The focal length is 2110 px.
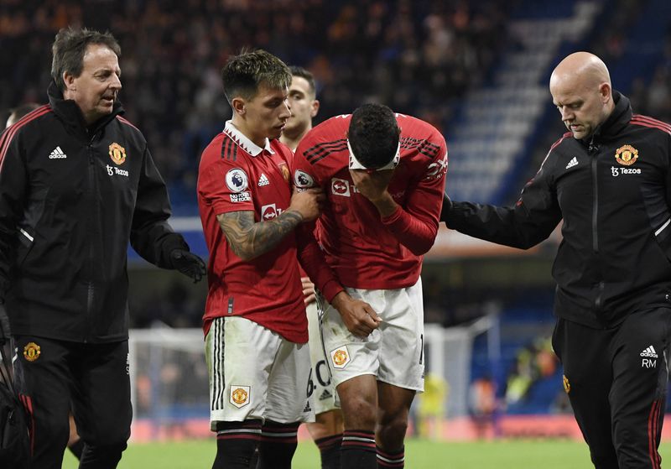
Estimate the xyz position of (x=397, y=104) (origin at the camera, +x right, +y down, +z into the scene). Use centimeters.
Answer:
(136, -286, 4644)

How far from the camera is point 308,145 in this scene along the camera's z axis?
11.7 metres

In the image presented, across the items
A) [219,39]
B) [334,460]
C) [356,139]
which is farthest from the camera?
[219,39]

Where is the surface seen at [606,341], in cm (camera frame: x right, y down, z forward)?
(152, 60, 1182)

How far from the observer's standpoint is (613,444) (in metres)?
11.8

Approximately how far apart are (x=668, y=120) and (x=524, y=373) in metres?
5.99

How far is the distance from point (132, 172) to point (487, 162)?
35438 millimetres

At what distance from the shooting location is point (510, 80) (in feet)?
165

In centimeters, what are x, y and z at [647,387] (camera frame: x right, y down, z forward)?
(167, 82, 1127)

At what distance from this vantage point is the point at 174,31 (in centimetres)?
5191

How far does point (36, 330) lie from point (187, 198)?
113 feet

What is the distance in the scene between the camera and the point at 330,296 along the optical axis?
11.8 metres

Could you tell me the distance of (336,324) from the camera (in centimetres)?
1187

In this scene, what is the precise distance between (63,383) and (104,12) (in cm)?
4181

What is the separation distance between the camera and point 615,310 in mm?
11742

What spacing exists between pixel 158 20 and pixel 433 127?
40.9 metres

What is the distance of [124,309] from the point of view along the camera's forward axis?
1201 centimetres

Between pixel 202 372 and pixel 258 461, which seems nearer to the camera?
pixel 258 461

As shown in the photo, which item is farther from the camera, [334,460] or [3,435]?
[334,460]

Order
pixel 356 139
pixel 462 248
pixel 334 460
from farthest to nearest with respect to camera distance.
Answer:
pixel 462 248, pixel 334 460, pixel 356 139

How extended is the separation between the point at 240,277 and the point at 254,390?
0.68 m

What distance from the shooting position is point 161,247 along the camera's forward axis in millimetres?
12133

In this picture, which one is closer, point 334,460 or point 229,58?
point 229,58
